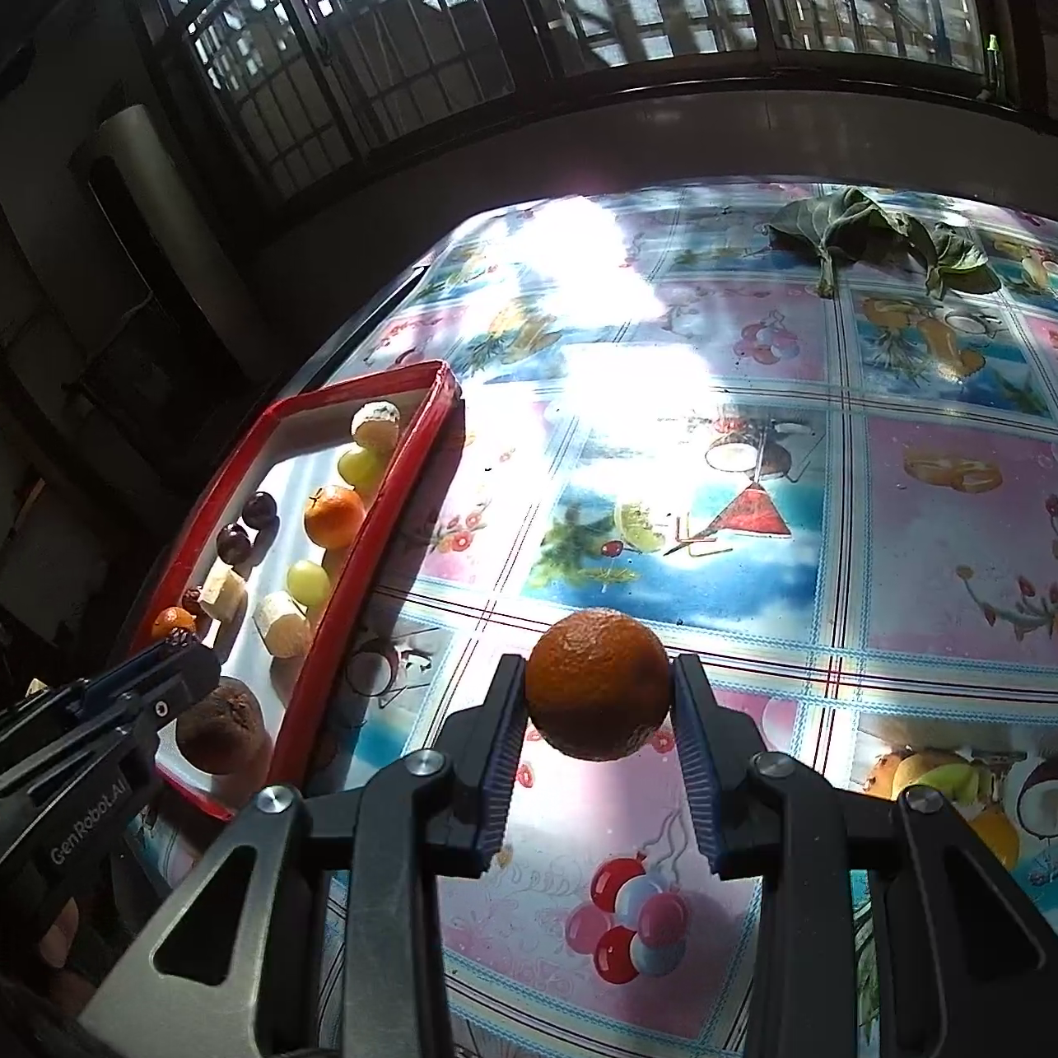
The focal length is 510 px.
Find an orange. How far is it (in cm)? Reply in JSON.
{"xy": [599, 670], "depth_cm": 10.2}
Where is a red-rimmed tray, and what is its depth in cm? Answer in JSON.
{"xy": [288, 454], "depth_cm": 35.3}
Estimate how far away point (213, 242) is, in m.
1.202
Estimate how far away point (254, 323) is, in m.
1.460
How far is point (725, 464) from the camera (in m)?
0.230
